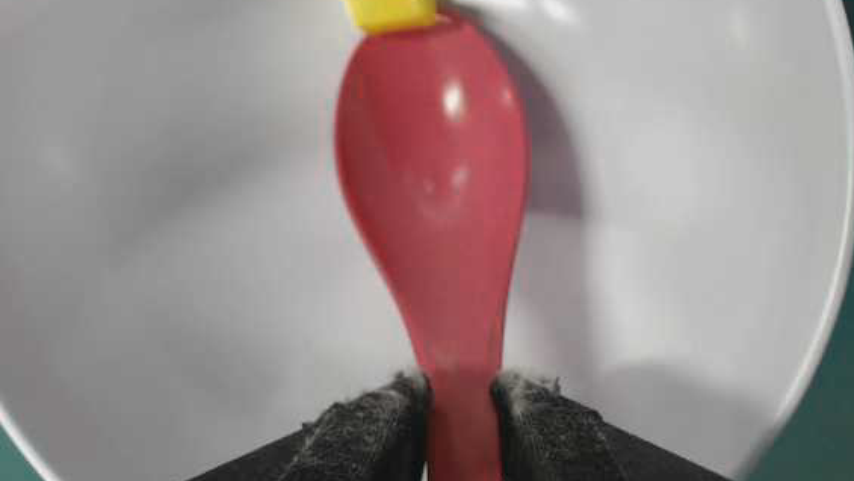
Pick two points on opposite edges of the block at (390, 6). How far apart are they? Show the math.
True span ~ 1.7 cm
Endpoints: (346, 6), (437, 6)
Span in pixels = 437 - 346 = 91 px
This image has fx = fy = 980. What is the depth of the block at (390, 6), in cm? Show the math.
Distance = focal length * true span / span in pixels = 980 * 1.7 / 91 = 18.3 cm
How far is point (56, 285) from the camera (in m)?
0.185
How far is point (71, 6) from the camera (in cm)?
17.2
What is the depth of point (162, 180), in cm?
20.0
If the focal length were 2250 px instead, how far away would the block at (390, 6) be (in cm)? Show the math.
Distance = focal length * true span / span in pixels = 2250 * 1.7 / 91 = 42.0 cm
